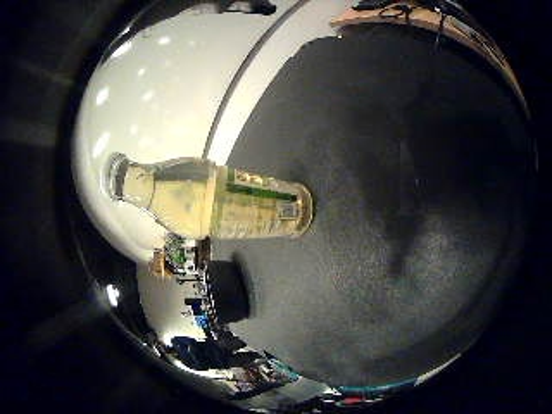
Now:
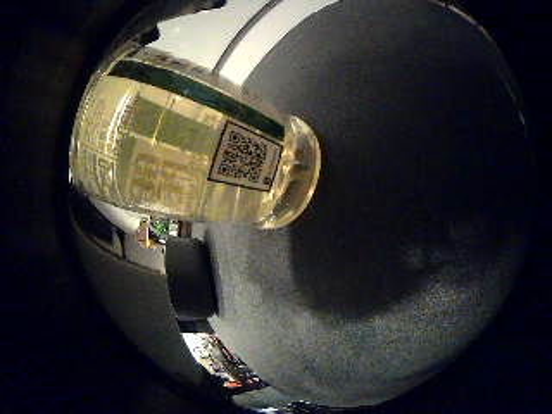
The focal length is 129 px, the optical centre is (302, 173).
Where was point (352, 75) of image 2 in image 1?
[312, 165]
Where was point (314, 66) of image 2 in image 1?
[294, 148]
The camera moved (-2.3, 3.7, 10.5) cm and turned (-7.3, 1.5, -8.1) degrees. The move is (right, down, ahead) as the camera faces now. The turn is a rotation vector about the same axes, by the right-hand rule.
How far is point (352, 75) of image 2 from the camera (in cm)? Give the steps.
In image 1: (312, 165)
Lens distortion: too large to triangulate
Depth: about 7.3 cm
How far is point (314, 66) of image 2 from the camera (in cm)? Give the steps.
In image 1: (294, 148)
Lens distortion: too large to triangulate
Depth: about 10.8 cm
